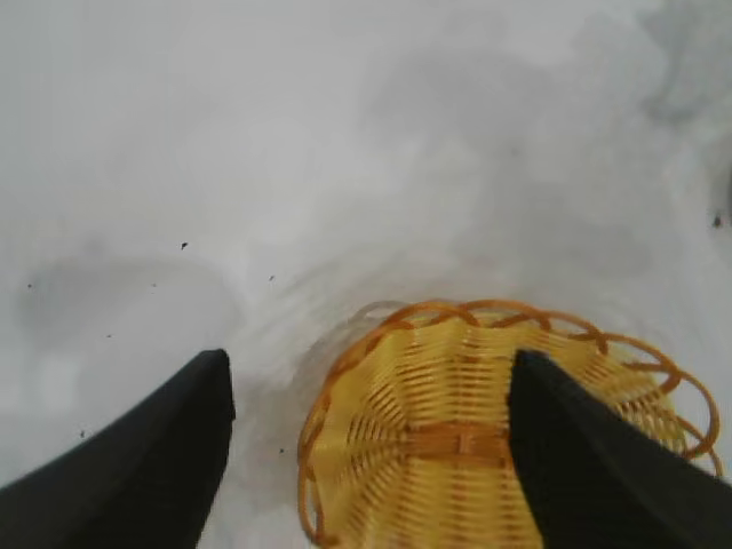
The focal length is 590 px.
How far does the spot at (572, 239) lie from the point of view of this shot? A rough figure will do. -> 29cm
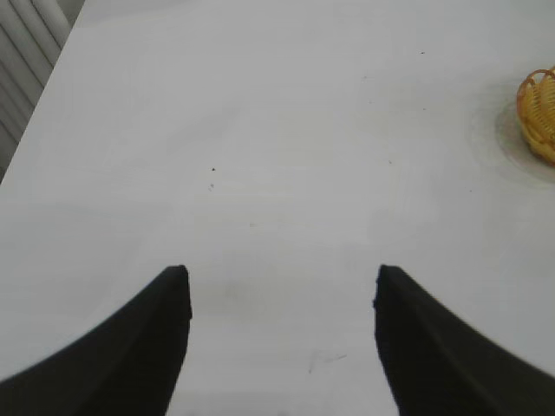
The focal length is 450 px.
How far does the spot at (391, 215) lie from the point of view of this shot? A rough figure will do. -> 39cm
